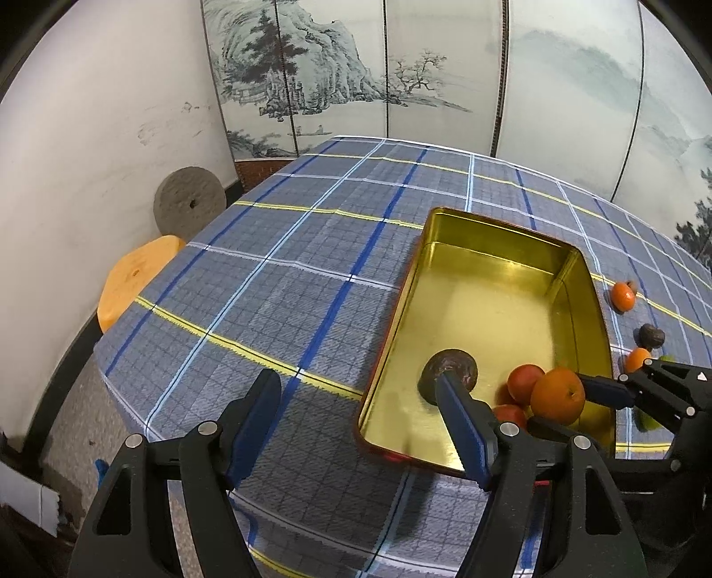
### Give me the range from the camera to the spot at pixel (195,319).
~0.245 meters.

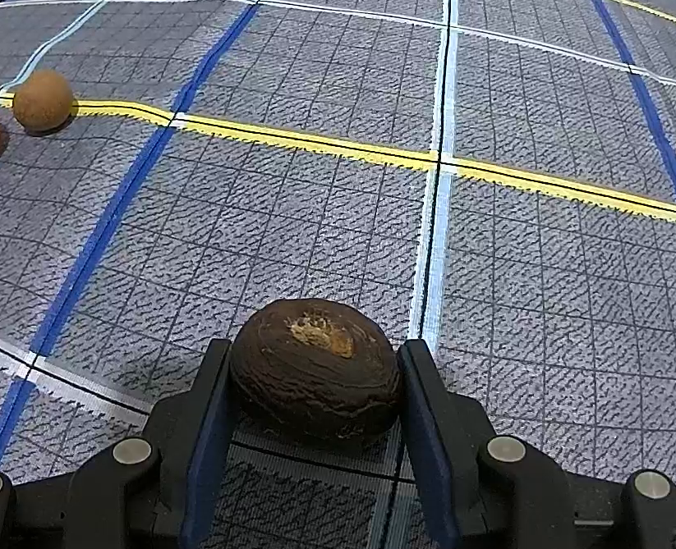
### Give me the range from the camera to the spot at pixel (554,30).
~0.239 meters.

